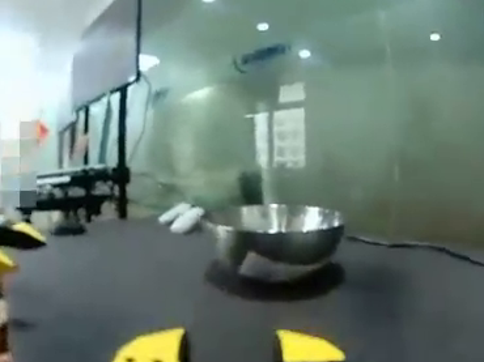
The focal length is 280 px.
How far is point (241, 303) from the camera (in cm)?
30.9
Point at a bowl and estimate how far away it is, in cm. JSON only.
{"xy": [277, 234], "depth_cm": 28.2}
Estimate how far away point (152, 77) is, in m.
1.28
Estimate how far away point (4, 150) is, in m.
2.62
